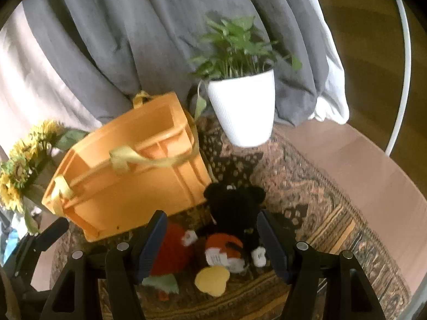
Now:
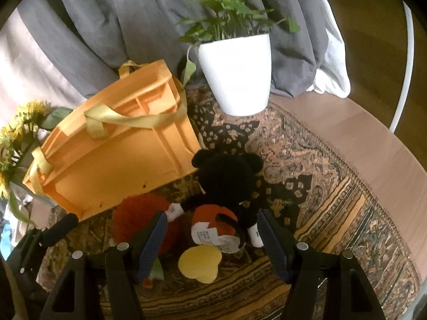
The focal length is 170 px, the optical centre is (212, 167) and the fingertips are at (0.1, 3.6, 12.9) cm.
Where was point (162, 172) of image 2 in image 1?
[177, 201]
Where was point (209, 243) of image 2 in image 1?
[220, 265]
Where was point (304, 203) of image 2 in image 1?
[300, 229]
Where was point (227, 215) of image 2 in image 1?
[234, 243]
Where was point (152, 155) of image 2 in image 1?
[168, 186]
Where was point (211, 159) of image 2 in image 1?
[220, 193]
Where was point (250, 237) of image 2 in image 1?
[253, 258]
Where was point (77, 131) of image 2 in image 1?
[102, 165]
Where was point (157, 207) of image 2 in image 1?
[176, 234]
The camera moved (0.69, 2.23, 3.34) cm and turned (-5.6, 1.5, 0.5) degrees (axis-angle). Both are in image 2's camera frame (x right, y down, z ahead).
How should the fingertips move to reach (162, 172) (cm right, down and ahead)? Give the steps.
In image 1: (177, 201)
Lens distortion: too large to triangulate
Estimated depth ≈ 24.1 cm
Right of the camera = (x − centre x) × depth ÷ focal length = (162 − 212) × 24.1 ÷ 170 = -7.1 cm
Down from the camera = (y − centre y) × depth ÷ focal length = (172 − 167) × 24.1 ÷ 170 = 0.7 cm
Offset = (right, down, depth) − fingertips = (-7.1, 0.7, 24.1) − (0.1, 3.6, 12.9) = (-7.2, -2.9, 11.2) cm
If I closed now, would that point be between the fingertips? no
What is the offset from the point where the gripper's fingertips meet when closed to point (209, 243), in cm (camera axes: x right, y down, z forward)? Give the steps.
In image 1: (220, 265)
Lens distortion: too large to triangulate
Estimated depth ≈ 12.8 cm
Right of the camera ≈ -0.2 cm
Down from the camera ≈ 6.2 cm
Offset = (right, down, depth) − fingertips = (-0.2, 6.2, 12.8) − (0.1, 3.6, 12.9) = (-0.3, 2.6, -0.1) cm
If I closed now, would that point be between the fingertips? no
